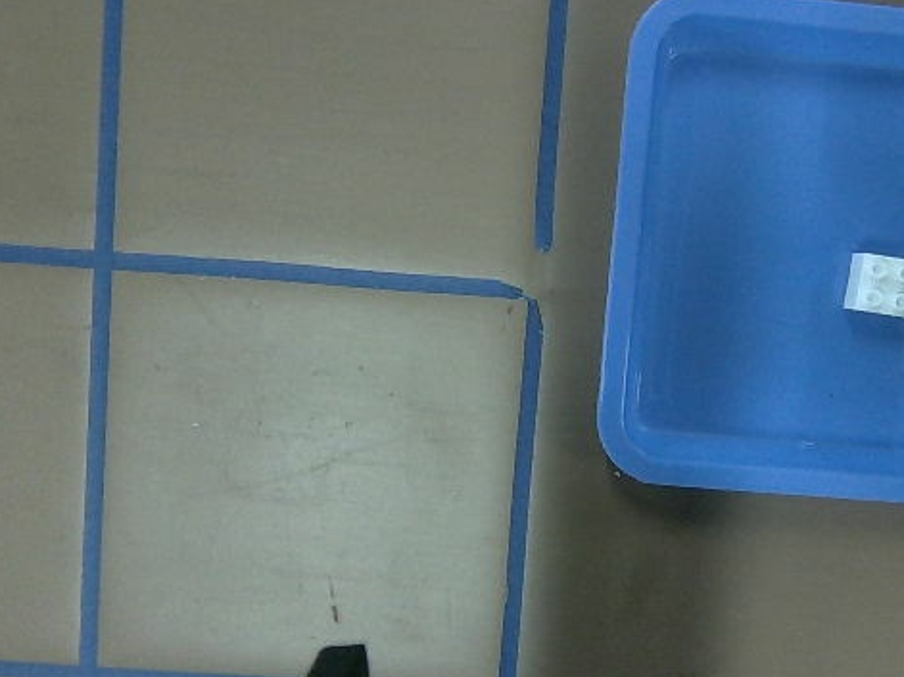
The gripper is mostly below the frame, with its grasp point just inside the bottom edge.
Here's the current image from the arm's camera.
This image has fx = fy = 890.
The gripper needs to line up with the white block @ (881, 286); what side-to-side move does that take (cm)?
15.4 centimeters right

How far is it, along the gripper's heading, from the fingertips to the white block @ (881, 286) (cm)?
34.3 centimeters

